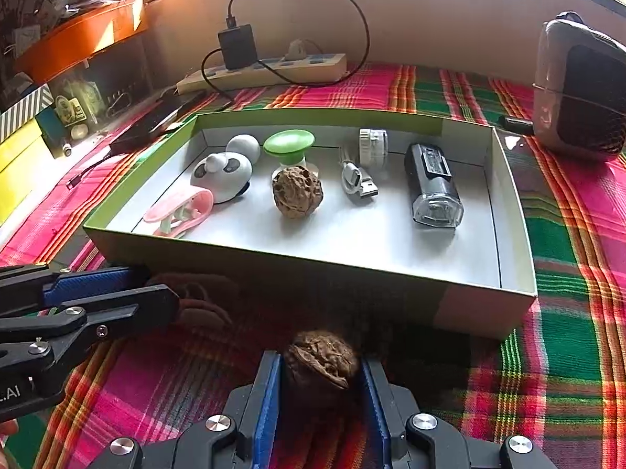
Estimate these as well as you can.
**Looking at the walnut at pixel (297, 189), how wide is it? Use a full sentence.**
The true width of the walnut at pixel (297, 189) is 2.7 centimetres.

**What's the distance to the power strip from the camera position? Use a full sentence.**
The depth at the power strip is 34.8 centimetres.

